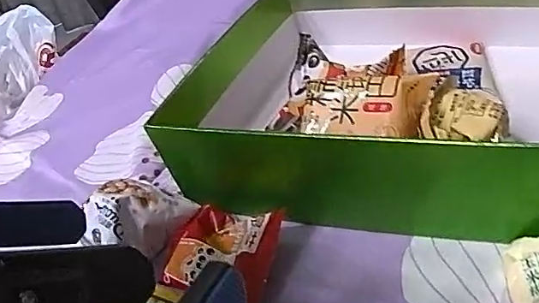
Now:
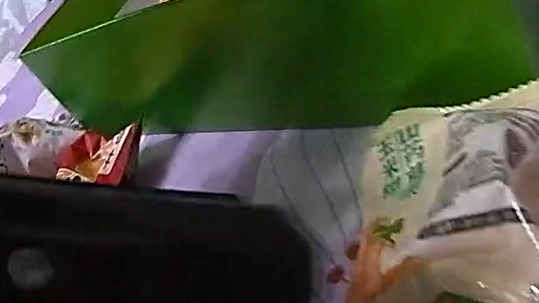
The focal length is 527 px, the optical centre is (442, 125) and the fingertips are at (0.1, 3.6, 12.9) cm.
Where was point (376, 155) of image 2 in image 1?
[519, 267]
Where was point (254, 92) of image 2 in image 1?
[395, 209]
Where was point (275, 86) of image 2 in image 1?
[414, 208]
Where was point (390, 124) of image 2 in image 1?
[522, 246]
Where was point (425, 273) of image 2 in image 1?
out of view
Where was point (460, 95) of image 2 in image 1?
out of view
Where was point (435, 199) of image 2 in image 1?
out of view
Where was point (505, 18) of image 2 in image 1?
out of view
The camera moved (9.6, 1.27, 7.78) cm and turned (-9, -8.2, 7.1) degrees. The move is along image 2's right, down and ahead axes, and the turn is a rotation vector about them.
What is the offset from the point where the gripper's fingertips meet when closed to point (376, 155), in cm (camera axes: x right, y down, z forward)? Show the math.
Match in image 1: (519, 267)
Lens distortion: small
Corrected for the turn = (519, 267) rotated by (9, 8.2, -7.1) degrees = (607, 169)
Parallax in x = 607 - 376 = 231 px
Pixels from centre = 607 - 442 = 165 px
Depth = (focal length * move right - pixels from centre * move ahead) / parallax = (527 * 9.6 - 165 * 7.78) / 231 = (5059.2 - 1283.7) / 231 = 3775.5 / 231 = 16.3 cm
Right of the camera = (x - centre x) * depth / focal length = (376 - 442) * 16.3 / 527 = -2.0 cm
Down from the camera = (y - centre y) * depth / focal length = (155 - 125) * 16.3 / 527 = 0.9 cm
Offset = (right, down, depth) - fingertips = (-2.0, 0.9, 16.3) - (0.1, 3.6, 12.9) = (-2.1, -2.7, 3.4) cm
Is that point where the fingertips would close? no
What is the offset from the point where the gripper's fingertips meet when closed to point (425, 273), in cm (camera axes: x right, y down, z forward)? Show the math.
Match in image 1: out of view, so can't triangulate
Depth by eye: about 10.9 cm
Right of the camera = (x - centre x) * depth / focal length = (425 - 442) * 10.9 / 527 = -0.4 cm
Down from the camera = (y - centre y) * depth / focal length = (273 - 125) * 10.9 / 527 = 3.1 cm
Offset = (right, down, depth) - fingertips = (-0.4, 3.1, 10.9) - (0.1, 3.6, 12.9) = (-0.5, -0.5, -2.0) cm
Is that point where the fingertips would close? maybe
